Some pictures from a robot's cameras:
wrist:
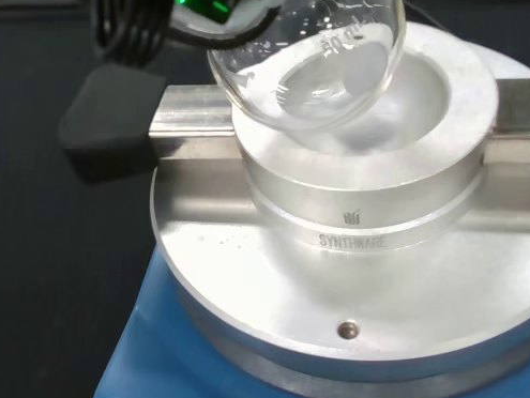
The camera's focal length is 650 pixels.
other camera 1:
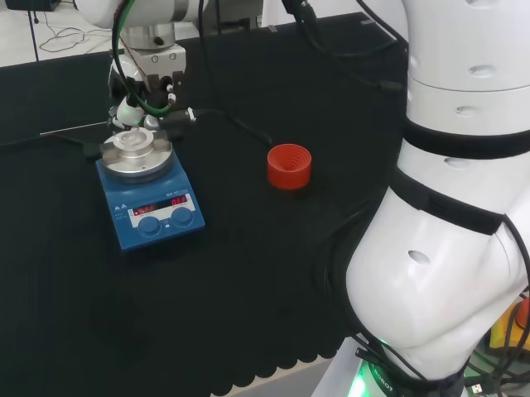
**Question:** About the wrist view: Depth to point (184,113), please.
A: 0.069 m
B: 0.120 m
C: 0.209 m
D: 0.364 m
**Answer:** C

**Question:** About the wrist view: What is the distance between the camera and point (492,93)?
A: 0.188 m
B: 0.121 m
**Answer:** A

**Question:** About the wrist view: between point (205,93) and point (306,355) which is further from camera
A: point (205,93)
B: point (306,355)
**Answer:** A

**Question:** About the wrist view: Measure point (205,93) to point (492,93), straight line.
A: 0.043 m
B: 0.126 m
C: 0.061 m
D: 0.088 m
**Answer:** D

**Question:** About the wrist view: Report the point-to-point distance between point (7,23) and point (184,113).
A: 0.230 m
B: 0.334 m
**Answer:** B

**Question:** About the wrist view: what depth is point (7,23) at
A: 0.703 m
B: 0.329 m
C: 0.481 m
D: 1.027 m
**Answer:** C

